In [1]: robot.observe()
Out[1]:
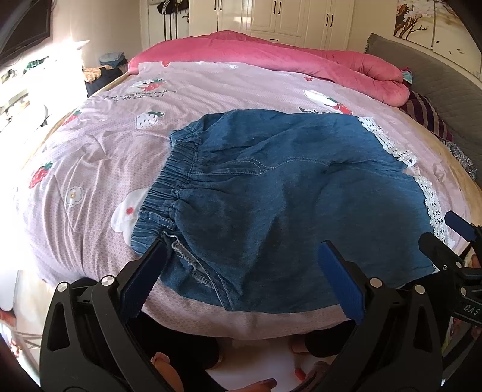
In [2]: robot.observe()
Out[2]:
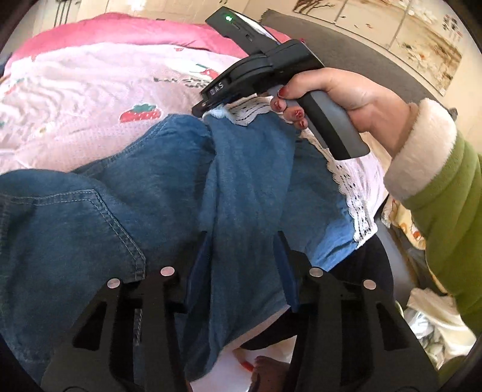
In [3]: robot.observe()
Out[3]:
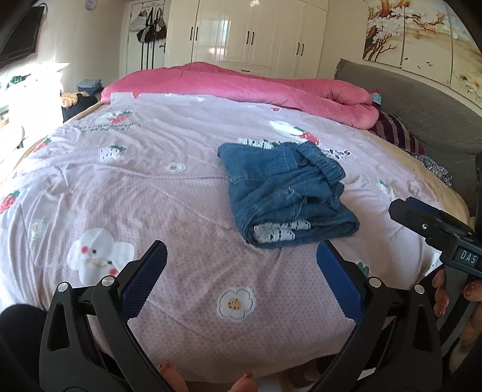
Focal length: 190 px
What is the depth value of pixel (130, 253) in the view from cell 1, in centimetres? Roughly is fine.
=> About 16 centimetres.
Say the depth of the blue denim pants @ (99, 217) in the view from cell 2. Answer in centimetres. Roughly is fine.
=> About 9 centimetres.
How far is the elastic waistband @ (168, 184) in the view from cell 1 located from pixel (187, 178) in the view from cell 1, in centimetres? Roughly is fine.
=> About 2 centimetres.
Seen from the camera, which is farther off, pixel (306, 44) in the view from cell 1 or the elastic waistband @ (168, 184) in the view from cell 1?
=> Pixel (306, 44) in the view from cell 1.
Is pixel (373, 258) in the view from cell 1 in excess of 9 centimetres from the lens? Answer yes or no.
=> Yes.
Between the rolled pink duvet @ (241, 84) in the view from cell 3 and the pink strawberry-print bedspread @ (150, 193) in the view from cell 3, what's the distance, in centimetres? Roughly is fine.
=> About 67 centimetres.
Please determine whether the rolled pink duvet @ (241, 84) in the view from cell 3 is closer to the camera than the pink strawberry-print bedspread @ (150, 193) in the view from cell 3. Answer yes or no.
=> No.
